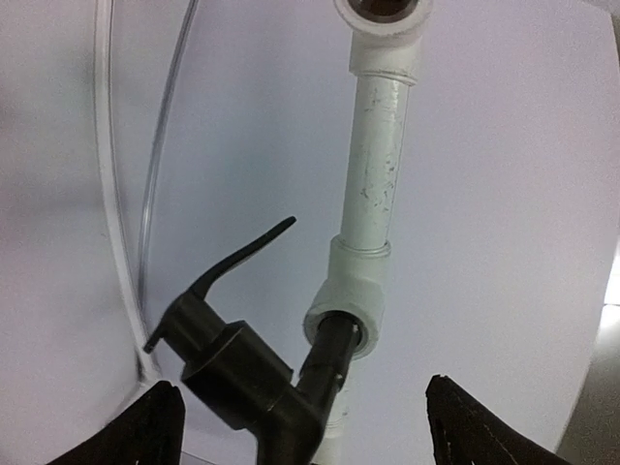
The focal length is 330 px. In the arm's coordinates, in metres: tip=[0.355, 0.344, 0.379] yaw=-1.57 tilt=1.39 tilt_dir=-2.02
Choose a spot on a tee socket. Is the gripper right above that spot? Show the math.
Tee socket: at (350, 309)
Going straight down, the gripper lands at: (246, 386)
Offset right in the image ≈ 0.054 m
Offset up in the image ≈ -0.043 m (measured parallel to the ground, though from here the point appears above the landing spot)
Image right, in the arm's axes = (cos(yaw), sin(yaw)) = (cos(-1.57), sin(-1.57)) = (0.001, -1.000)
Image up, in the arm's axes = (-sin(yaw), cos(yaw)) = (1.000, 0.001)
Move = offset right * image right + offset up * image up = 0.054 * (0.001, -1.000) + (-0.043) * (1.000, 0.001) = (-0.043, -0.054) m
Target = tip + move = (0.355, 0.344) + (-0.043, -0.054) = (0.312, 0.290) m
Distance to move = sqrt((-0.043)^2 + (-0.054)^2) = 0.069 m
Lined up (within 0.02 m)? 0.069 >= 0.02, so no
